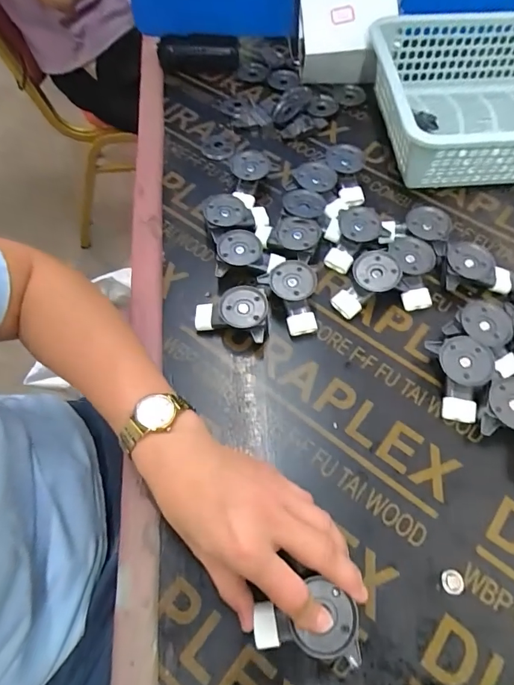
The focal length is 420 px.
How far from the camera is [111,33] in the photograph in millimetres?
861

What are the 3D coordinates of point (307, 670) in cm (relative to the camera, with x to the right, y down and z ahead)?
(3.3, 21.5, 27.3)

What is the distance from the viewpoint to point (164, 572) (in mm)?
295

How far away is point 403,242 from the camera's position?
40.3 cm

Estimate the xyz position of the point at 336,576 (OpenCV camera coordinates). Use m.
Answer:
(0.050, 0.146, 0.259)

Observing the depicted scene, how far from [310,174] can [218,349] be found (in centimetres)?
22.1

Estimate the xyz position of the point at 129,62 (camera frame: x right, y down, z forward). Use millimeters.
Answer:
(-275, -605, 900)

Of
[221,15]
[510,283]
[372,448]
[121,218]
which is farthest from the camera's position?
[121,218]

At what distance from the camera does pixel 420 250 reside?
40.3cm

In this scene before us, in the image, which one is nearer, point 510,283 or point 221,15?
point 510,283

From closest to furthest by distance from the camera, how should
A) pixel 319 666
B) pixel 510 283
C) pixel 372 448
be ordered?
1. pixel 319 666
2. pixel 372 448
3. pixel 510 283

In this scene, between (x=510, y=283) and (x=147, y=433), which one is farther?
(x=510, y=283)

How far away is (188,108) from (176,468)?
1.553ft

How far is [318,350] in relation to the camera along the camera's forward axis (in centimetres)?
38.2

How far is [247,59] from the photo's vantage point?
57.7 cm

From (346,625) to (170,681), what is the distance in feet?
0.395

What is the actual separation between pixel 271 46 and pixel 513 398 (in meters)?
0.559

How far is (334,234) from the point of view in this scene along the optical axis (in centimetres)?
43.6

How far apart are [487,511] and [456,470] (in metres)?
0.035

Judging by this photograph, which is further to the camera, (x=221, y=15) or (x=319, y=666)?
(x=221, y=15)

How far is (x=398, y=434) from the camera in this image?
344 millimetres

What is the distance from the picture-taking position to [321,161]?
1.503 ft

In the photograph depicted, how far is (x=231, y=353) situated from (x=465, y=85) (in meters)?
0.491
